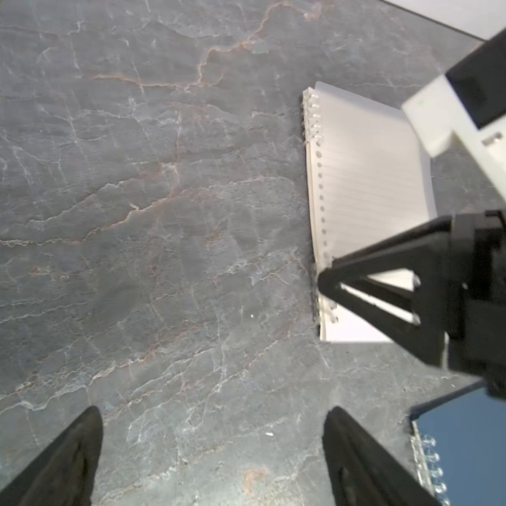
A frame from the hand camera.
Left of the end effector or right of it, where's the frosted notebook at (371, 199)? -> With the gripper as reference, the frosted notebook at (371, 199) sits to the right.
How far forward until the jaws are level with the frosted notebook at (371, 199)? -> The axial distance from the jaws to the frosted notebook at (371, 199) is 19.5 cm.
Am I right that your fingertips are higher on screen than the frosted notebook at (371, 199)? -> No.
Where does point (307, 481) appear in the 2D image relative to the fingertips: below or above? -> In the 2D image, point (307, 481) is below the fingertips.
